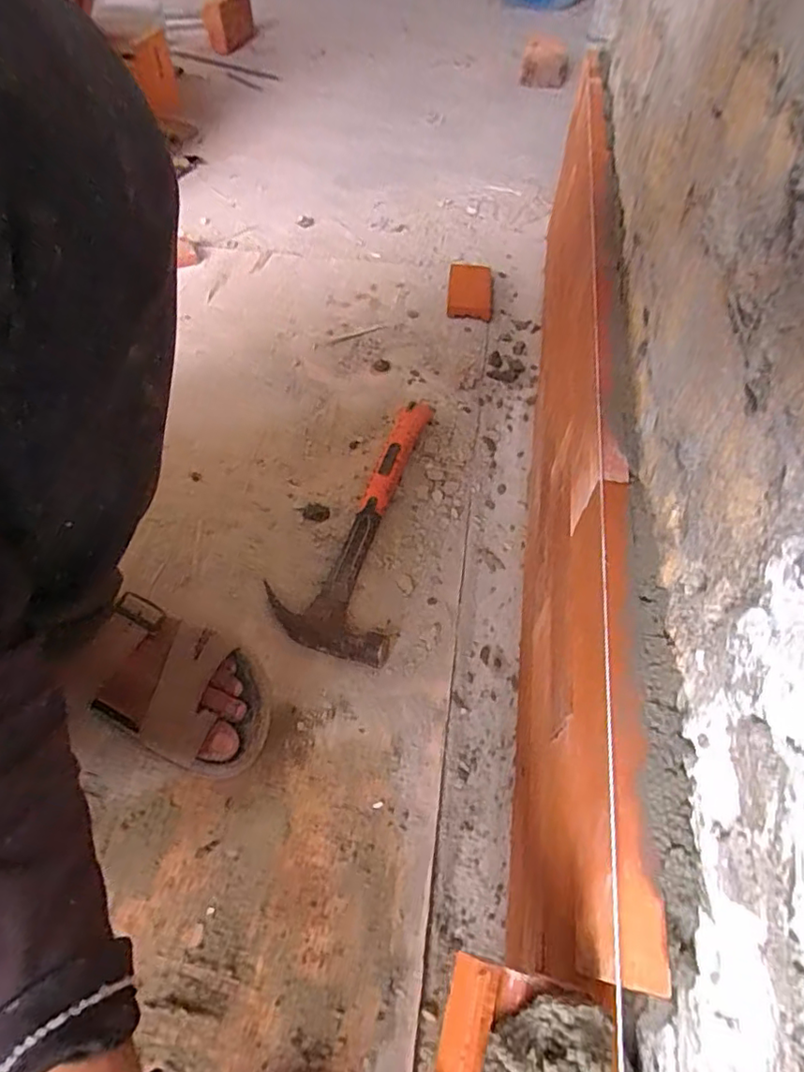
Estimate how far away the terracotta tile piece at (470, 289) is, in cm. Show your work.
Edges: (470, 264), (470, 320)
Real size ≈ 8.4 cm
Size in pixels = 320 - 264 = 56 px
Focal length ≈ 570 px
Depth = focal length · real size / size in pixels = 570 · 8.4 / 56 = 85.5 cm
